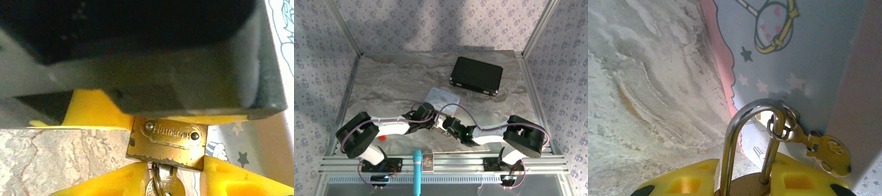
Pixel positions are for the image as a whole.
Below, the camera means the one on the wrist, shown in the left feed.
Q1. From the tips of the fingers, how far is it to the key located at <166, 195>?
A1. Roughly 0.4 in

